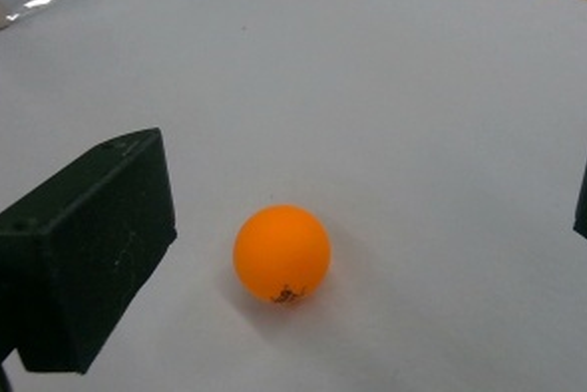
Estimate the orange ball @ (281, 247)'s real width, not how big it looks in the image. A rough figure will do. 4cm
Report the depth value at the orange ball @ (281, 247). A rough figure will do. 17cm
